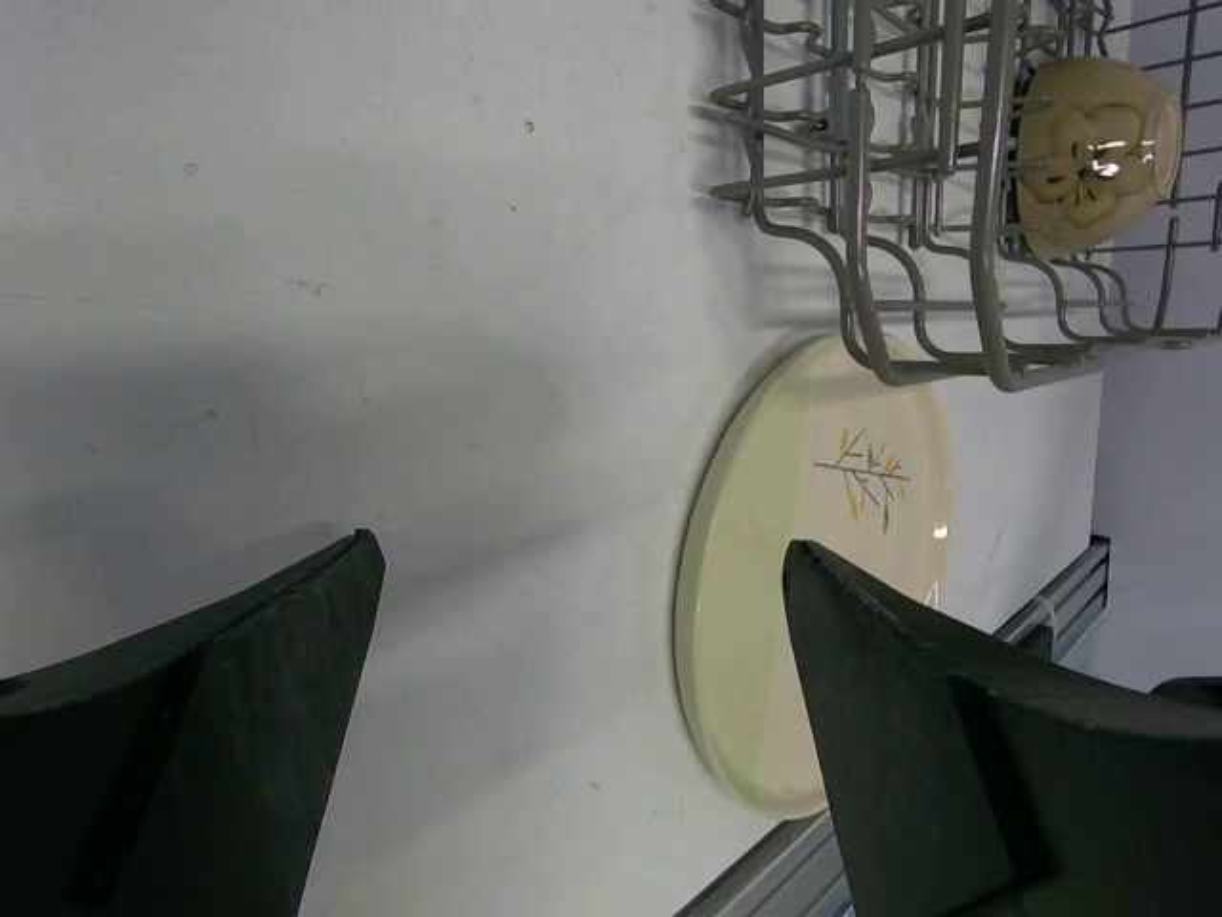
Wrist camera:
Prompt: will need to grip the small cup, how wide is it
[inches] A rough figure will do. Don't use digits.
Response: four inches

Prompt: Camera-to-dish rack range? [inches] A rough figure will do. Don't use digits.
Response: eleven inches

